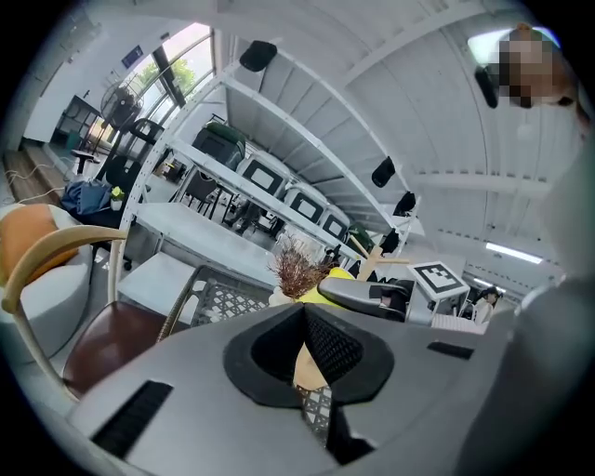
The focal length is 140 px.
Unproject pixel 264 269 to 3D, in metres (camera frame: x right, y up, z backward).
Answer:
(-0.226, -0.210, -0.844)

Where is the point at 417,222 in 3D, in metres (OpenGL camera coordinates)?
(3.285, 0.360, -3.264)

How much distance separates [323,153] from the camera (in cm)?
74.1

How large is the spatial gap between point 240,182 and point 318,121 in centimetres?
94.1

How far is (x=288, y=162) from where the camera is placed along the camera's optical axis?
116.8 centimetres

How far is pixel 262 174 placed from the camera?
0.788 metres

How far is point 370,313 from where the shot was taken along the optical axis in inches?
5.35

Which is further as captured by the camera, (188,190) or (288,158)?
(188,190)

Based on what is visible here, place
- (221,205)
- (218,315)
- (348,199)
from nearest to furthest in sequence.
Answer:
(218,315), (348,199), (221,205)

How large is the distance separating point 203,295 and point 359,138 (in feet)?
4.453

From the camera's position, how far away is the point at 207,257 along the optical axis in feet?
2.048

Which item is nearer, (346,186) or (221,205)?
(346,186)

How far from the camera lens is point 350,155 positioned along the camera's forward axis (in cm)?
121.2

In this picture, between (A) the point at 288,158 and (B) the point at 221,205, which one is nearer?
(A) the point at 288,158

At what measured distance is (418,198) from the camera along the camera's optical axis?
1.300m

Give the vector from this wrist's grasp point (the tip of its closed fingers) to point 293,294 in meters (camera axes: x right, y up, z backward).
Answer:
(-0.032, -0.138, -0.326)

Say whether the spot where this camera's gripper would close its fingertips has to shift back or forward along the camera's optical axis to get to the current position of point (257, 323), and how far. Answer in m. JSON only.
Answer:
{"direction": "back", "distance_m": 0.038}

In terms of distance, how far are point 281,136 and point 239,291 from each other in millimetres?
941

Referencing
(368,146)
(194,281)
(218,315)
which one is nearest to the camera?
(218,315)

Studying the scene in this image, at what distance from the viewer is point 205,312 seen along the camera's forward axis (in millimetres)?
286

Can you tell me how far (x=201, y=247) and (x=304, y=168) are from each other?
967 millimetres

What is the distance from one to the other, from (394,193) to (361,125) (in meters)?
0.840

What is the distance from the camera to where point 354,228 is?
1182 millimetres

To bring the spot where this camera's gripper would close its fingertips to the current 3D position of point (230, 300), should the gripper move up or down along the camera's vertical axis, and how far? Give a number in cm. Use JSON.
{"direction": "down", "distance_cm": 15.4}

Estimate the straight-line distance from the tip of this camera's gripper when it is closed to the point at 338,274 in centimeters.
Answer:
9.6

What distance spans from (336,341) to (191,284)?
43.4 centimetres

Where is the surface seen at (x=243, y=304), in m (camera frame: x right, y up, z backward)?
(-0.190, -0.228, -0.415)
